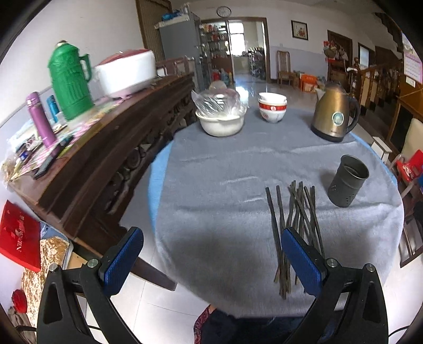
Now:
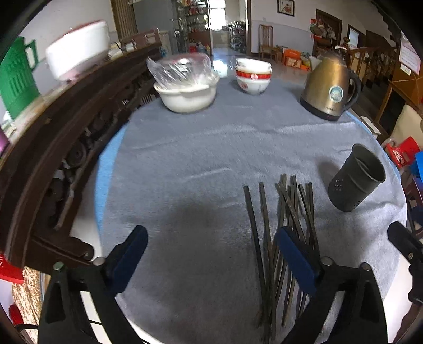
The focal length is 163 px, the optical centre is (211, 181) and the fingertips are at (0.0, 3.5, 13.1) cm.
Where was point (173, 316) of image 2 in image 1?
[213, 273]
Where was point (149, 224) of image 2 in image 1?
[197, 211]
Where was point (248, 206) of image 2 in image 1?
[269, 200]
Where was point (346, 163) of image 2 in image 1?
[338, 170]
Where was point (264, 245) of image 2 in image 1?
[280, 225]
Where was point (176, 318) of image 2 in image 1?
[215, 274]
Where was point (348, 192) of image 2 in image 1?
[341, 191]
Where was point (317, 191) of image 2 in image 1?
[319, 193]
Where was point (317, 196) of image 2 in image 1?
[319, 196]
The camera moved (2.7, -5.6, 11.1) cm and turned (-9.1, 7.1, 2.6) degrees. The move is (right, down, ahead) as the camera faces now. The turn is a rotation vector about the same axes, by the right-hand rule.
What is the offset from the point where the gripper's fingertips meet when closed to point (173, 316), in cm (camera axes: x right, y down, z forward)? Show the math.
Same point in image 1: (213, 273)
Lens distortion: too large to triangulate
Depth by eye ~ 14.8 cm
Right of the camera ~ -4.8 cm
Down from the camera ~ 17.0 cm
From the fingertips = (right, down, depth) - fingertips = (-4.8, 17.0, 14.8) - (0.0, 3.5, 13.1) = (-4.8, 13.5, 1.7) cm
Between the fingers? no
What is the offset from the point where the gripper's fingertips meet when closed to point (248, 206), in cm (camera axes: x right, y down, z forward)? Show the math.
Same point in image 1: (269, 200)
Lens distortion: small
Corrected for the turn = (269, 200) rotated by (9.1, -7.1, -2.6) degrees = (247, 172)
Parallax in y = 172 - 206 = -34 px
Pixels from centre = 172 - 181 = -9 px
Depth = (focal length * move down - pixels from centre * move ahead) / parallax = (163 * (-5.6) - (-9) * 11.1) / (-34) = (-912.8 - (-99.9)) / (-34) = -812.9 / (-34) = 23.9 cm
Right of the camera ~ 5.7 cm
Down from the camera ~ 3.8 cm
From the fingertips = (right, down, depth) - fingertips = (5.7, 3.8, 23.9) - (0.0, 3.5, 13.1) = (5.7, 0.3, 10.8) cm
Between the fingers? no
